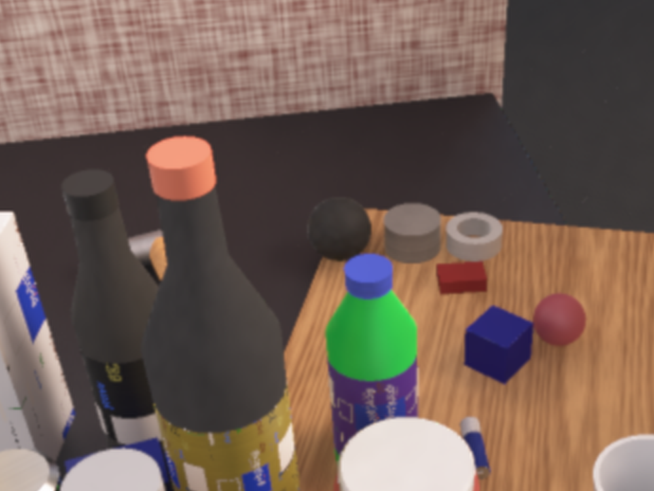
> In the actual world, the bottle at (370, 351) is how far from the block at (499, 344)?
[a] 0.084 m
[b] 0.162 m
[b]
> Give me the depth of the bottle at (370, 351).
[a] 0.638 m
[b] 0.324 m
[a]
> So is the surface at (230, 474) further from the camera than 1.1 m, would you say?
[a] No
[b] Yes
[a]
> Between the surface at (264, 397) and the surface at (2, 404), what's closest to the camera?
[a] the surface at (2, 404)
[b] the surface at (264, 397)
[b]
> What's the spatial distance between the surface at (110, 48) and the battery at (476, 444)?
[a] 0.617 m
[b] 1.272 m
[a]
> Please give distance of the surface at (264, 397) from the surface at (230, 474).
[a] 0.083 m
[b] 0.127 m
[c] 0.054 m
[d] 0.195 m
[c]
